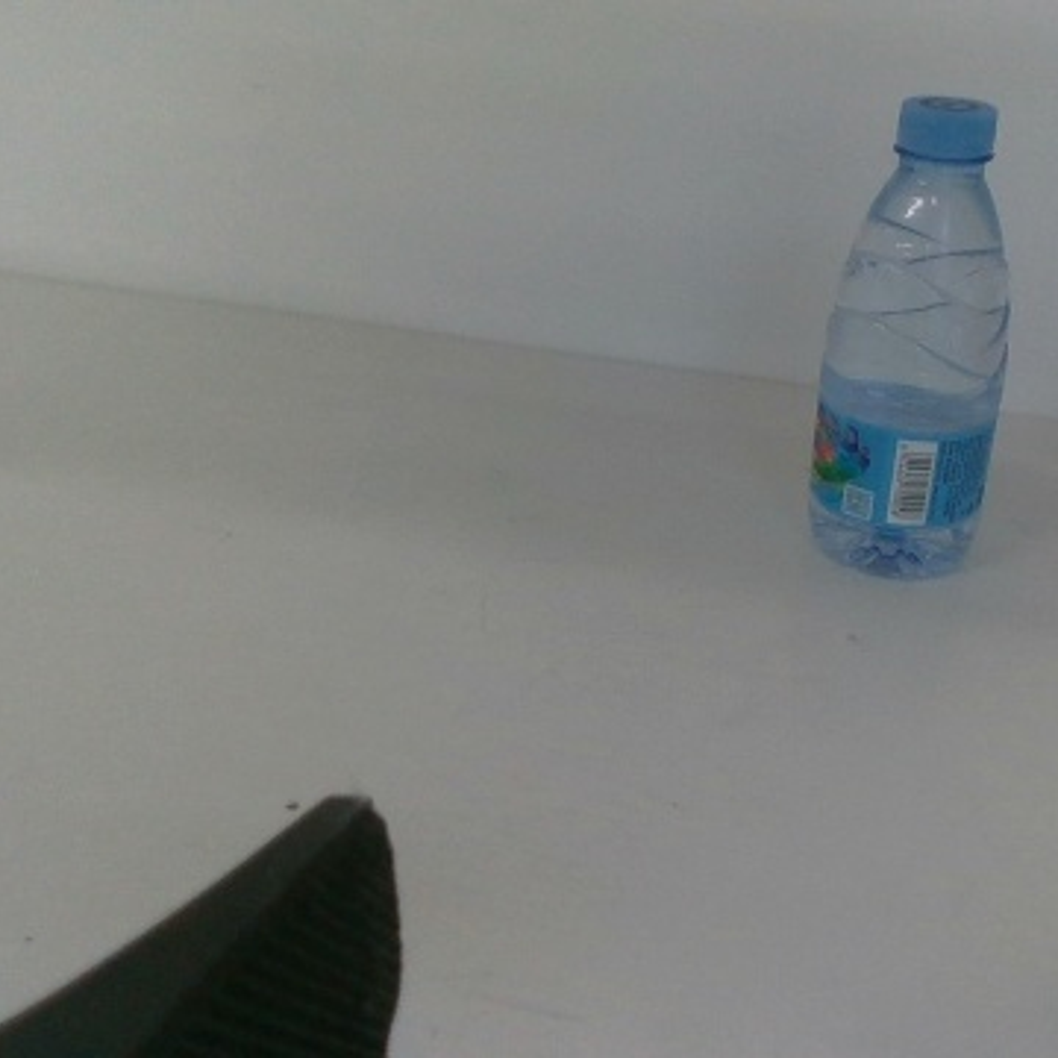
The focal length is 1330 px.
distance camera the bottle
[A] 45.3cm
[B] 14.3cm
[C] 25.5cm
A
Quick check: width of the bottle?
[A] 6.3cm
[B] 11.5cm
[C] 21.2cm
A
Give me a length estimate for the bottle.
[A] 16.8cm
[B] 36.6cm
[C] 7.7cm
A
